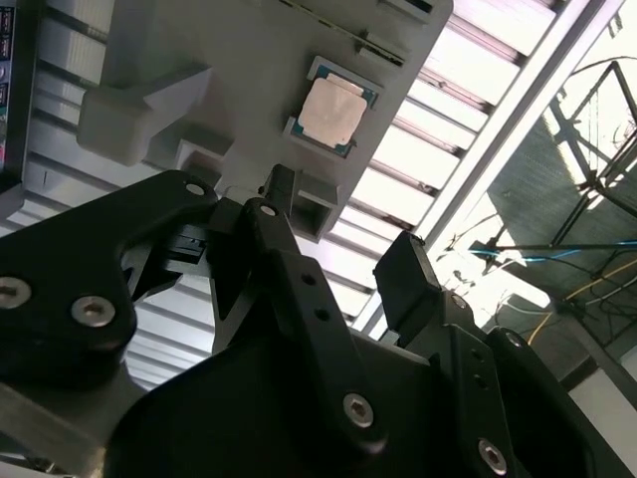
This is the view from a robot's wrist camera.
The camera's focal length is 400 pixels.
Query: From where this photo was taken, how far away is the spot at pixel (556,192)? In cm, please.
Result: 123.1
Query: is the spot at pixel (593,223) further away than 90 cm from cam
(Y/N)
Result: Y
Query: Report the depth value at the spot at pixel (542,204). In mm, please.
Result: 1250
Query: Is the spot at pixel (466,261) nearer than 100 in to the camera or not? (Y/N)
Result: Y
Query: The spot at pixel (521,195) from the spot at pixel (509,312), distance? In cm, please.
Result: 46.8
